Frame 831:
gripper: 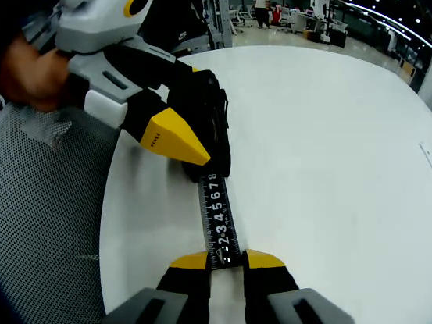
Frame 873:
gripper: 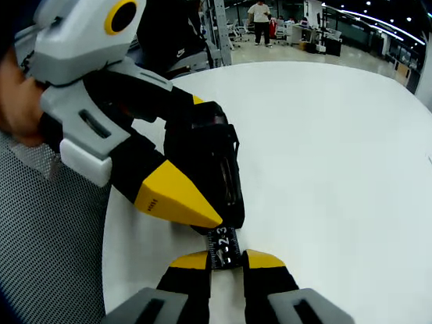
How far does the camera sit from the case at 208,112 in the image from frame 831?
120 millimetres

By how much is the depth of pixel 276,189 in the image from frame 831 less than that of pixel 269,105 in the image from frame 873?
100 millimetres

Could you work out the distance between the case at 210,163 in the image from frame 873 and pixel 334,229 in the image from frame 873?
125 millimetres

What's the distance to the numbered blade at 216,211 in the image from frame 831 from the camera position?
132 millimetres

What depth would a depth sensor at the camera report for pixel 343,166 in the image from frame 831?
148 millimetres

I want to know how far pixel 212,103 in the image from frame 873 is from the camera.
112 millimetres

